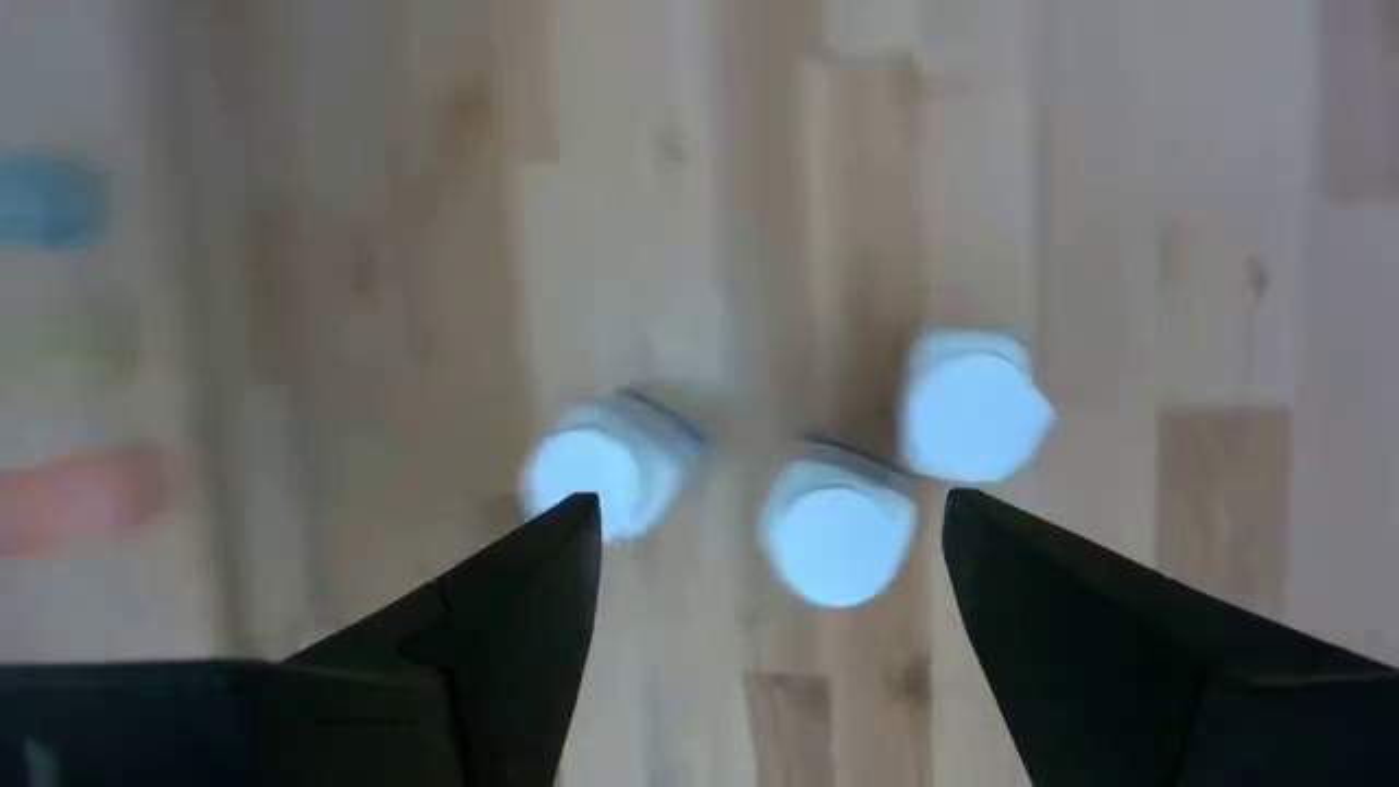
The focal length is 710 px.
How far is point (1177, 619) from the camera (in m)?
0.07
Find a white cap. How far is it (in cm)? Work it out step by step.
Location: (978, 414)
Edge pixels: (903, 407), (1052, 407)
Span in pixels = 1052 - 903 = 149 px
Physical span ≈ 4.2 cm
Depth = focal length · physical span / span in pixels = 710 · 4.2 / 149 = 20.0 cm
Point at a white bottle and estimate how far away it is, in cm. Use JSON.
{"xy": [619, 449], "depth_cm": 23.4}
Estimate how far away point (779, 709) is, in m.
0.32
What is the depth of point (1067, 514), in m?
0.29
